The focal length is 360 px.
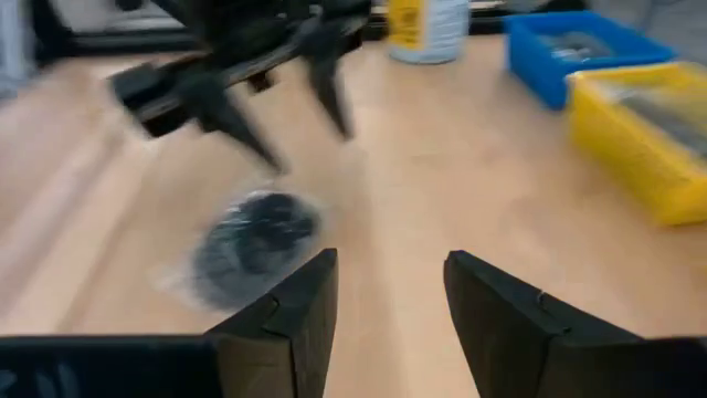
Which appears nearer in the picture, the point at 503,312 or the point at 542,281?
the point at 503,312

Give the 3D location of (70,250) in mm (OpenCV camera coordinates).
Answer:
(-207, 35, 263)

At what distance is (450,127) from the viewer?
364 mm

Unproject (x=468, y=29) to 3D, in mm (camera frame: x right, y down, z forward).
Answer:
(177, -266, 559)

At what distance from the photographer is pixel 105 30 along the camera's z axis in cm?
56.2

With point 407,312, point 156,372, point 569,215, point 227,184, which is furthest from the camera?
point 227,184

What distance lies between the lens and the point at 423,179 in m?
0.302

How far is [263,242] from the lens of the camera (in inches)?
9.99

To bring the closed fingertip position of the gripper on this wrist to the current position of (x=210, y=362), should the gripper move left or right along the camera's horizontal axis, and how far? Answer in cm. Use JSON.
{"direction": "left", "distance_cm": 2.5}

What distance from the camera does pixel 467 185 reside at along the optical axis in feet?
0.959

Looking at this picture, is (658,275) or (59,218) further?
(59,218)

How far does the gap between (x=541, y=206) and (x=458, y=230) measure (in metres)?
0.071

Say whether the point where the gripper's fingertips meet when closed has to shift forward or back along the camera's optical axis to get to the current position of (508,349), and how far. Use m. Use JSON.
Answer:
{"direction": "back", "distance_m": 0.038}

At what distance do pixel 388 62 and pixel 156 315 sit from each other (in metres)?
0.414

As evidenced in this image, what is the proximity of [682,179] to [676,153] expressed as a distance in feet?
0.058

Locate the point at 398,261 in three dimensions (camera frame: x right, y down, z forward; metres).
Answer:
(0.028, 0.039, 0.236)

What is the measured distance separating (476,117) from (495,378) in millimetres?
337

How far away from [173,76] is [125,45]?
0.437 metres

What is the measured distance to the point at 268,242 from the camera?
253 mm

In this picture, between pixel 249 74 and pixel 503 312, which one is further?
pixel 249 74

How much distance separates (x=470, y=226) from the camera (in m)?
0.257

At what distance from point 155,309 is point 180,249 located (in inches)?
1.92

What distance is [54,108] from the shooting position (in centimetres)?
43.2

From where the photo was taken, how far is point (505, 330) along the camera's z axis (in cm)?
7.2

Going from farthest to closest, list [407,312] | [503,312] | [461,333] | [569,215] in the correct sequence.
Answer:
1. [569,215]
2. [407,312]
3. [461,333]
4. [503,312]

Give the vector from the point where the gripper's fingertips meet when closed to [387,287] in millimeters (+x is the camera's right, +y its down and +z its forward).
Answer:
(9, 34, 111)

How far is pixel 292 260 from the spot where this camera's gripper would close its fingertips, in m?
0.141
